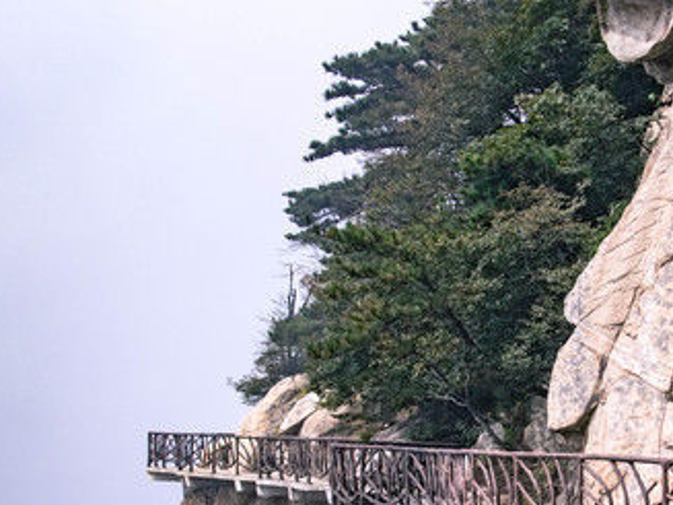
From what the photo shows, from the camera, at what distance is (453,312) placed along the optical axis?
59.1 ft

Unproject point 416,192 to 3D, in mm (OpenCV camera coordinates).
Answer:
(2203, -1603, 27015)

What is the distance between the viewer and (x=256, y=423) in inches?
1156

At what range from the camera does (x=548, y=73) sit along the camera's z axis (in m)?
22.5

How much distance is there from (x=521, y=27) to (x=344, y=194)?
49.3 ft

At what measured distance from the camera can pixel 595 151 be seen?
61.4ft

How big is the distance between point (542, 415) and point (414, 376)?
8.25ft

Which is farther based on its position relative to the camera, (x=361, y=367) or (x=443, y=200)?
(x=443, y=200)

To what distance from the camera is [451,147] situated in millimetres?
27346

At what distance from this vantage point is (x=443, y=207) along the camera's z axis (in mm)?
24641

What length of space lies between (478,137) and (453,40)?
488cm

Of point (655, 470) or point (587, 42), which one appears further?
point (587, 42)

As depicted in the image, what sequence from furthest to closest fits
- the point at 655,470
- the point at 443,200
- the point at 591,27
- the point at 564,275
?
the point at 443,200 → the point at 591,27 → the point at 564,275 → the point at 655,470

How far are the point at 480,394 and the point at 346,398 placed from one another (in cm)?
299

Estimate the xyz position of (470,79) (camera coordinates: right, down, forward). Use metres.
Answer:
(3.35, -4.27, 24.81)

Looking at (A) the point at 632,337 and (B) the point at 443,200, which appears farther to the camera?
(B) the point at 443,200

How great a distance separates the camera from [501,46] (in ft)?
73.5

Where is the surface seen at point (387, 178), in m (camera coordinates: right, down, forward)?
(1.64, -2.25, 30.93)

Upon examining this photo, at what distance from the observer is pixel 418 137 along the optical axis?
2883cm

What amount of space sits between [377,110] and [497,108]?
1307cm

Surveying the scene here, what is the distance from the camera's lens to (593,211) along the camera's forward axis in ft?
63.5

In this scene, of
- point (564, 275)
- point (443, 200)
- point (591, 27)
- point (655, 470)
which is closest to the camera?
point (655, 470)

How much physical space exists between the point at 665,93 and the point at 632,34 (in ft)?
4.18
